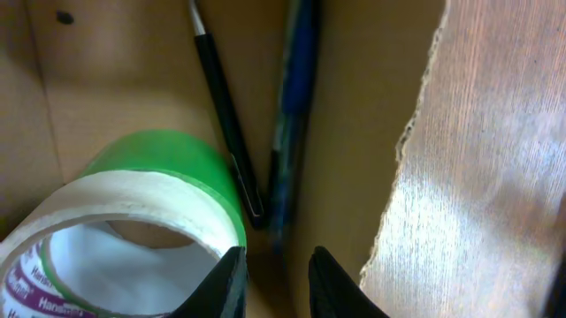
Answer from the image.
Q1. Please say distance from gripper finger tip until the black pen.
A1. about 8.7 cm

